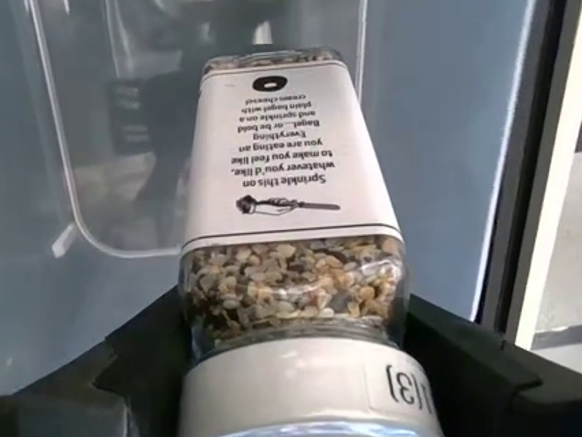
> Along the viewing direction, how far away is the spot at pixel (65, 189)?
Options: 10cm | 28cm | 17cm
17cm
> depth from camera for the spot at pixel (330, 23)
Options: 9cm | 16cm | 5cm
16cm
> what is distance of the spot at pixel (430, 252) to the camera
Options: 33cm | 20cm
20cm
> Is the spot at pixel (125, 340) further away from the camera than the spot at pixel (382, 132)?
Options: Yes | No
No
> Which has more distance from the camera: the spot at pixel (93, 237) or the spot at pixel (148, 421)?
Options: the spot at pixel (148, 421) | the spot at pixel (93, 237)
the spot at pixel (93, 237)
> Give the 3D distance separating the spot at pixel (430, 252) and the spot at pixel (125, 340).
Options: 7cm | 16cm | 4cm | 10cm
16cm
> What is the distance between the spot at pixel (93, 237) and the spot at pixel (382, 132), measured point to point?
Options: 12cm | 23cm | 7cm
12cm
